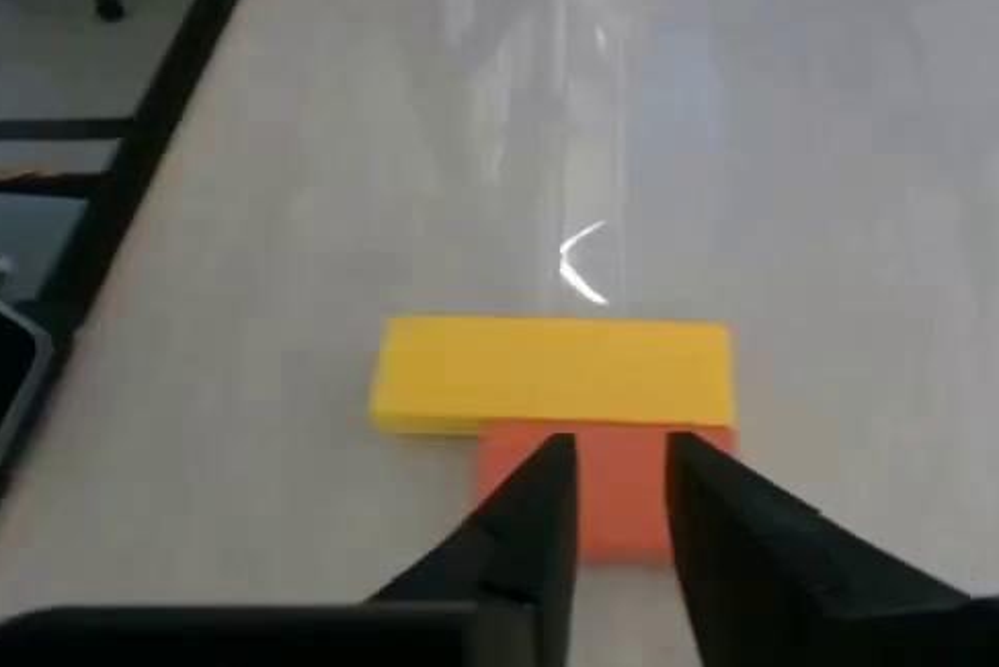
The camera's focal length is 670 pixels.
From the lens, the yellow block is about 16.6 centimetres away.
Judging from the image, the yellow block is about 8.7 centimetres long.
